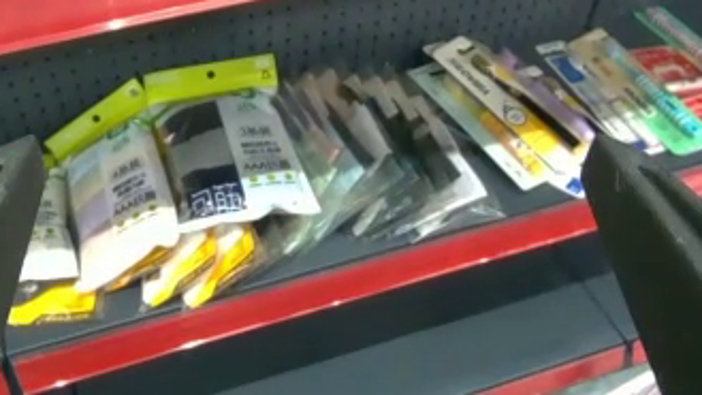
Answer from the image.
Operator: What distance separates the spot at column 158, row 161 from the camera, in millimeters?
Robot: 744 mm
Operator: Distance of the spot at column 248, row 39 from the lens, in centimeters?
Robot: 86.1 cm
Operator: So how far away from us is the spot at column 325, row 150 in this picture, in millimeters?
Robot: 805 mm
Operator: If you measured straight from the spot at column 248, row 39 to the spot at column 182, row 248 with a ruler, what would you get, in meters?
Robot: 0.296 m
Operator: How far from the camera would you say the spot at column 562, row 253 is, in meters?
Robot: 1.229 m
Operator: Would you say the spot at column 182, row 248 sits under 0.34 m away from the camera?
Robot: no
